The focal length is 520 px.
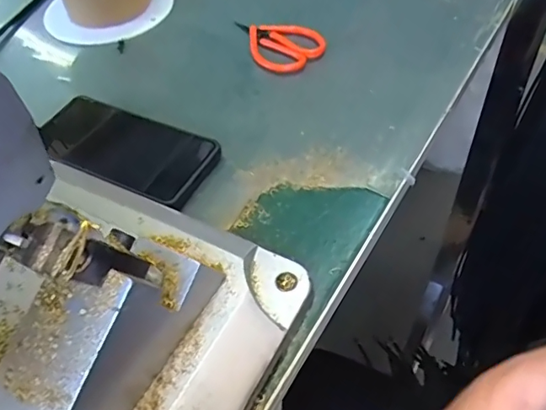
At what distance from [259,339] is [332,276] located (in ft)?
0.247

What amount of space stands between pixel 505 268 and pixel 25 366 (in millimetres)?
740

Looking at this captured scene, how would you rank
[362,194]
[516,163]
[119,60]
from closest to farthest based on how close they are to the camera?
[362,194] < [119,60] < [516,163]

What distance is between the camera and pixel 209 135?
450mm

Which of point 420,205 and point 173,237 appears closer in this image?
point 173,237

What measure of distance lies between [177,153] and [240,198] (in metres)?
0.069

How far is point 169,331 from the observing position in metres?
0.286

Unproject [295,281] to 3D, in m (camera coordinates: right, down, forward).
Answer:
(0.015, 0.051, 0.344)

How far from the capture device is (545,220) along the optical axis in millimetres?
709

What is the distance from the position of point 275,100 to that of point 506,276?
0.534 metres

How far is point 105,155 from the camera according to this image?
434 millimetres

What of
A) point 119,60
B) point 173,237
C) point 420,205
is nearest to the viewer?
point 173,237

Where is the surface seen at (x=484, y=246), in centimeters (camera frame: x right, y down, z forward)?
(32.9, 6.5, 80.1)

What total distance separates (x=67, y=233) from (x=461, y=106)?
1.125 metres

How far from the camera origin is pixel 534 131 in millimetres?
623

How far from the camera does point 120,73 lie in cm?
52.4

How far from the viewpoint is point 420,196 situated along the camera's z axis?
1357mm

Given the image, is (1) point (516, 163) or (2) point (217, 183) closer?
(2) point (217, 183)

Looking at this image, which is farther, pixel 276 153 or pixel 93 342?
pixel 276 153

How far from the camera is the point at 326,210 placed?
396mm

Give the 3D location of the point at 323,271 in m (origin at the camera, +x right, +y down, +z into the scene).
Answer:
(0.036, 0.046, 0.361)

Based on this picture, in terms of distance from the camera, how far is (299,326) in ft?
1.110

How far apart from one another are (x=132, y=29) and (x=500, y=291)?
67.1cm
